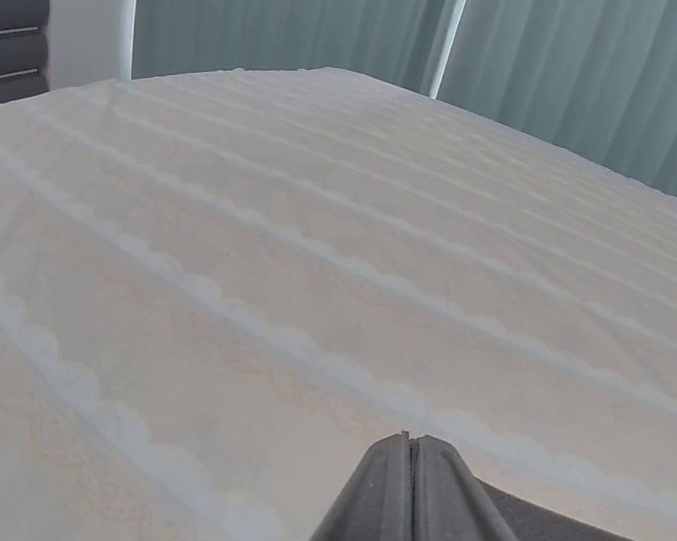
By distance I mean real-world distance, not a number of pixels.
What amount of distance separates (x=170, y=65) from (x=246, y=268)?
78.50 inches

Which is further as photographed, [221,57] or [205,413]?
[221,57]

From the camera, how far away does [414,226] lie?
307 mm

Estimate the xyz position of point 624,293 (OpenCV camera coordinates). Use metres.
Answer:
(0.253, 0.024, 0.278)

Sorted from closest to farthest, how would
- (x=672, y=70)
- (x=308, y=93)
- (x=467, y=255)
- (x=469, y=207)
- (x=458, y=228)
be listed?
1. (x=467, y=255)
2. (x=458, y=228)
3. (x=469, y=207)
4. (x=308, y=93)
5. (x=672, y=70)

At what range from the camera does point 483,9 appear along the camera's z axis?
3.327 feet

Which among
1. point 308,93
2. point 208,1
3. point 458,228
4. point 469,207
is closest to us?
point 458,228

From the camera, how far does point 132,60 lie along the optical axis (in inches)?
71.90

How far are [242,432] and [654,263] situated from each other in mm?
469

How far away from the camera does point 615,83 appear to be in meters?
0.923

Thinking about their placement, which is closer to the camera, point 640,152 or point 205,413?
point 205,413

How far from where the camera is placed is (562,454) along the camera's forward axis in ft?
0.476

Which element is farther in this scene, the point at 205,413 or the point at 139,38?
the point at 139,38

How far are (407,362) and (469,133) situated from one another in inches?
25.29

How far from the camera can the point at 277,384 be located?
16.1 centimetres

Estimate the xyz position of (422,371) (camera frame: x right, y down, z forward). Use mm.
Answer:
(40, 50, 179)

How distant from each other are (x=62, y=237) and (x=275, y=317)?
14.5 centimetres

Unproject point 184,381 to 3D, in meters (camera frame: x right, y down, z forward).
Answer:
(-0.065, 0.046, 0.153)

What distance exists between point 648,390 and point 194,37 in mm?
2022

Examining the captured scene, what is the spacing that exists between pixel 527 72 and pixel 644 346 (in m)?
1.163

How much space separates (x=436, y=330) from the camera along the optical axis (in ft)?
0.675

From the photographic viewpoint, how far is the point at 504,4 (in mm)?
975

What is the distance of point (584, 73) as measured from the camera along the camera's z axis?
3.145 ft
